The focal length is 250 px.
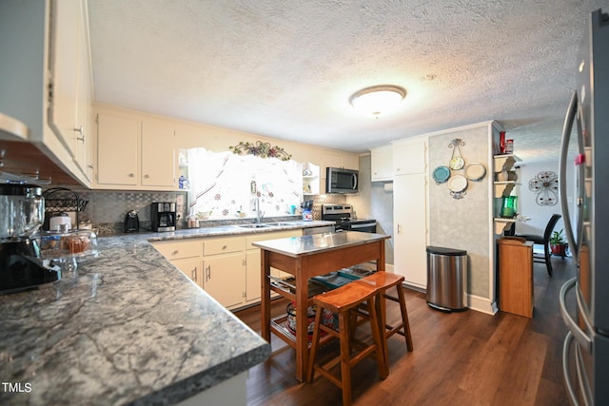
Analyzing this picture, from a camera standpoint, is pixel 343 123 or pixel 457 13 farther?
pixel 343 123

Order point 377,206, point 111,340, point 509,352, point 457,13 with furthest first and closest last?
1. point 377,206
2. point 509,352
3. point 457,13
4. point 111,340

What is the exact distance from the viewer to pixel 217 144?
126 inches

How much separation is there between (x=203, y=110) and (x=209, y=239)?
135cm

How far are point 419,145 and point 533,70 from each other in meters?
1.77

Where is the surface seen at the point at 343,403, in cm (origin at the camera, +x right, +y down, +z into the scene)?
(24, 127, 159)

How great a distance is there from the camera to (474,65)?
1732 millimetres

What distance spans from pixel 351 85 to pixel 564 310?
184 cm

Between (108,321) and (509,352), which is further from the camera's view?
(509,352)

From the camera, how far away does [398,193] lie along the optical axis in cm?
377

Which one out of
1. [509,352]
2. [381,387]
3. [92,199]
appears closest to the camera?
[381,387]

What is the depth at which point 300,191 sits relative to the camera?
4.29 metres

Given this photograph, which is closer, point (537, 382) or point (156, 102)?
point (537, 382)

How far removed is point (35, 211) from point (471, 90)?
3.07 meters

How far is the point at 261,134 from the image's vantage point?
3.54 meters

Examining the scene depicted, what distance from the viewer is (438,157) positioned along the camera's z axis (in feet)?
11.0

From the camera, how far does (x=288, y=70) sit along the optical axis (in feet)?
5.91

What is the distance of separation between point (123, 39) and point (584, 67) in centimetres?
219

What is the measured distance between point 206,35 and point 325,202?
11.8 feet

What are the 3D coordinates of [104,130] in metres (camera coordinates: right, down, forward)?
(-1.94, -0.70, 2.44)

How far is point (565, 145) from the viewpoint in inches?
40.9

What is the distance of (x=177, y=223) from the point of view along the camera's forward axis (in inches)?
121

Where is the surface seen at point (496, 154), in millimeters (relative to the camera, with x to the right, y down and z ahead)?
(2298, -582, 3014)
